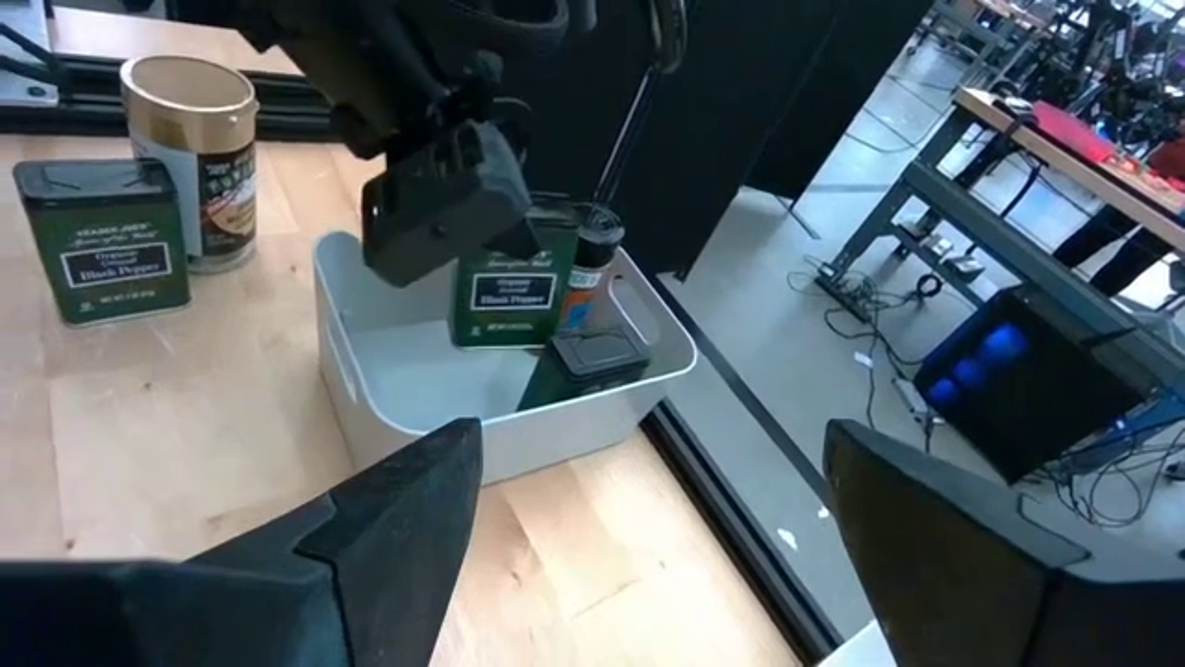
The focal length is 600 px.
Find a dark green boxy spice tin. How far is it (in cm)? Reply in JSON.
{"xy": [100, 202], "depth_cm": 27.9}
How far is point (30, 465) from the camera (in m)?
0.263
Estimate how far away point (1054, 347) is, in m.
1.850
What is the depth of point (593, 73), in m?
1.310
